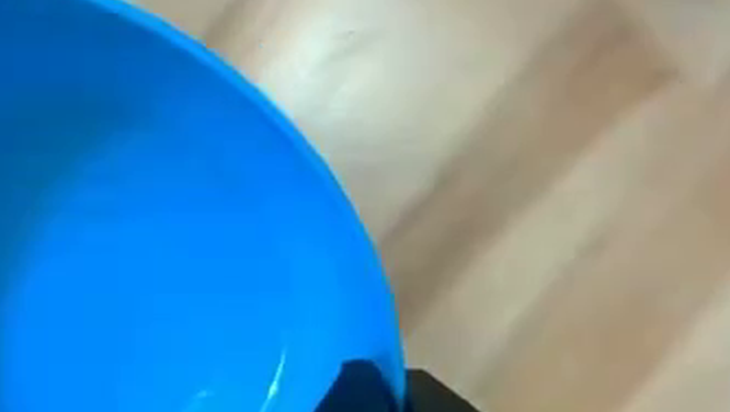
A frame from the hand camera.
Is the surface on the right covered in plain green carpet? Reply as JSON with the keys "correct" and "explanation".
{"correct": false, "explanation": "The surface on the right is not green carpet; it looks like wood in light and darker brown tones."}
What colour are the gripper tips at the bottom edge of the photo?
The gripper tips are black.
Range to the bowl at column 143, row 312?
approximately 13.5 cm
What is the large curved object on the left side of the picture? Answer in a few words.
It looks like a bowl.
